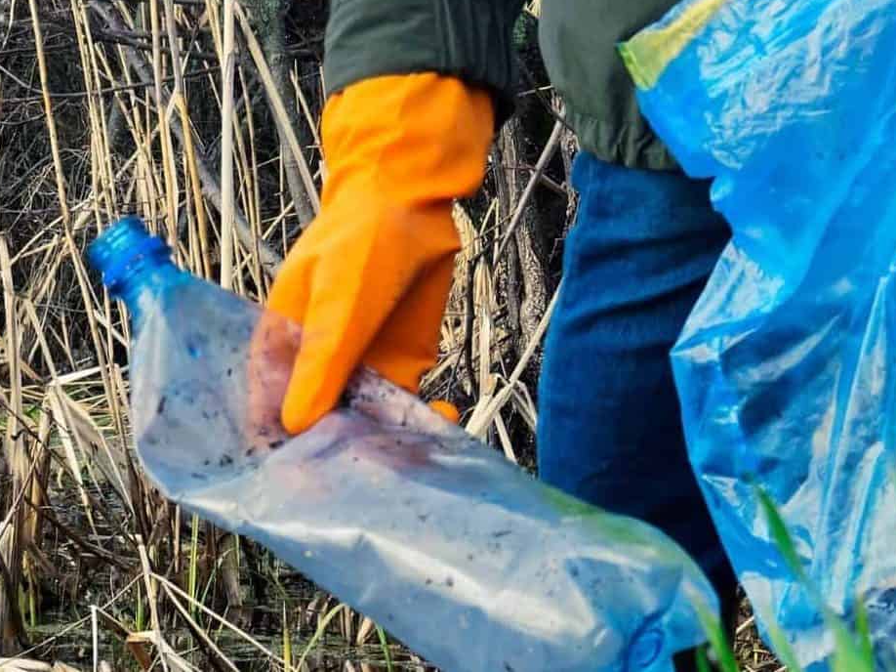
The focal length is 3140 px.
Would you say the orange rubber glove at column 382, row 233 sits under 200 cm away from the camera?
Yes
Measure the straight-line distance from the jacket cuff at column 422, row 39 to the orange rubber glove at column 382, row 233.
11 cm
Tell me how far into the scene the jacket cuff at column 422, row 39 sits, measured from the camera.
172 cm
